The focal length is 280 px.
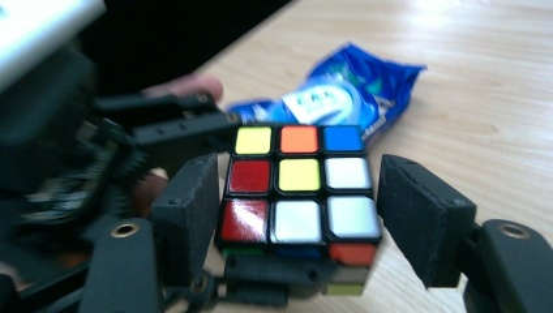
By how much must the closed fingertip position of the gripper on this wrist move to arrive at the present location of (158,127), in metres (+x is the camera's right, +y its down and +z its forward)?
(-0.062, -0.020, 0.017)

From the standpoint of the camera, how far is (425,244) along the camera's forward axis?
2.89 inches

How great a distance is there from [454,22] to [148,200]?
42.5 centimetres

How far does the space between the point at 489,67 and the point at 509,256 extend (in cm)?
32.7

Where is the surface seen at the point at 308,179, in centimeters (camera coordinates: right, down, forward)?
(1.3, 0.9, 11.0)

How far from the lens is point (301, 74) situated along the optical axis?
0.39m

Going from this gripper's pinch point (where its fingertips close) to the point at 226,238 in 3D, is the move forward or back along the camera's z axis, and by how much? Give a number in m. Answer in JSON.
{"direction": "back", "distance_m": 0.019}

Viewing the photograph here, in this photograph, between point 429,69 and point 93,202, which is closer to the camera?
point 93,202

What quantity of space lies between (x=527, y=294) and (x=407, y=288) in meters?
0.16

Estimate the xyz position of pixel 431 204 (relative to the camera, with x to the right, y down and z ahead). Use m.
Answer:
(0.039, 0.012, 0.070)

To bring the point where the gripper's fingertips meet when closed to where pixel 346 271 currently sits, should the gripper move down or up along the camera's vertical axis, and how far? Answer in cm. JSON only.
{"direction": "down", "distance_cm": 3.5}

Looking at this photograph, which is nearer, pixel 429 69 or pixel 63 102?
pixel 63 102

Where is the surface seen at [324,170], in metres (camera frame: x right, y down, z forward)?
(0.017, 0.005, 0.099)

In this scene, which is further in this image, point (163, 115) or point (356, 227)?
point (163, 115)

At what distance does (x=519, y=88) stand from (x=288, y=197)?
293 mm

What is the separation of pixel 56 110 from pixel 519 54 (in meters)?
0.40

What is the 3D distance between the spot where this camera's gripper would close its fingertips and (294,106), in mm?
164

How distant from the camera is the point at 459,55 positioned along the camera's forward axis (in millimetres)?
326

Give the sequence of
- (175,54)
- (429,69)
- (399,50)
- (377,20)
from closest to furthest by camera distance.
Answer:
(429,69) → (399,50) → (377,20) → (175,54)

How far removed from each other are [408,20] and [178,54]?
0.69 m

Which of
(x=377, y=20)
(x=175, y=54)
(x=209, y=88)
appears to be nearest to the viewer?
(x=209, y=88)

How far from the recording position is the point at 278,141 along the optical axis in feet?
0.36

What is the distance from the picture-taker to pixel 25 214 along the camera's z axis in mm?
92

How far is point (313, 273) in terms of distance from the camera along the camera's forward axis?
8.2cm

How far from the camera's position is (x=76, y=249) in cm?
10.7

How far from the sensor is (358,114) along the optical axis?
0.27 metres

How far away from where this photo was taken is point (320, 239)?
0.08 m
